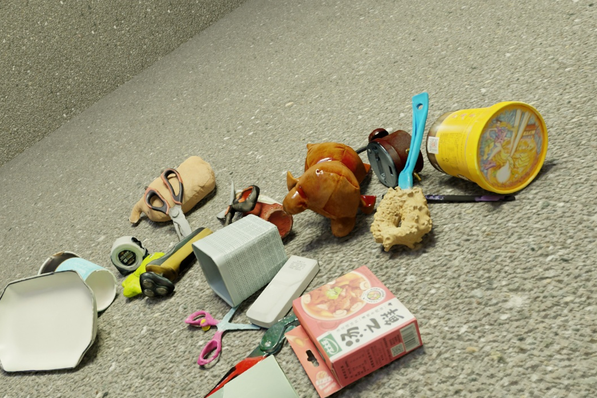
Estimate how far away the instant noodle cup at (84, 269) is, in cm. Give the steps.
Opposite edges: (47, 257), (114, 299)
Physical span across the view: about 14.4 cm
Span in pixels = sqrt((114 - 47)^2 + (299 - 257)^2) = 79 px
Focal length: about 520 px
Distance = focal length * physical span / span in pixels = 520 * 14.4 / 79 = 94.8 cm
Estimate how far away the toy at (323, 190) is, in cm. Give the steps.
Opposite edges: (335, 142), (336, 236)
Physical span across the view: about 15.0 cm
Span in pixels = sqrt((336 - 335)^2 + (236 - 142)^2) = 94 px
Distance = focal length * physical span / span in pixels = 520 * 15.0 / 94 = 83.0 cm
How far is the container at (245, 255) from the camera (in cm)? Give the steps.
Opposite edges: (206, 278), (282, 240)
Physical span across the view: about 12.7 cm
Span in pixels = sqrt((282 - 206)^2 + (278 - 240)^2) = 85 px
Distance = focal length * physical span / span in pixels = 520 * 12.7 / 85 = 77.7 cm
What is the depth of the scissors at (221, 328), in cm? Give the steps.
Opposite edges: (199, 365), (257, 325)
Physical span across the view: about 10.0 cm
Span in pixels = sqrt((257 - 199)^2 + (365 - 325)^2) = 70 px
Distance = focal length * physical span / span in pixels = 520 * 10.0 / 70 = 74.3 cm
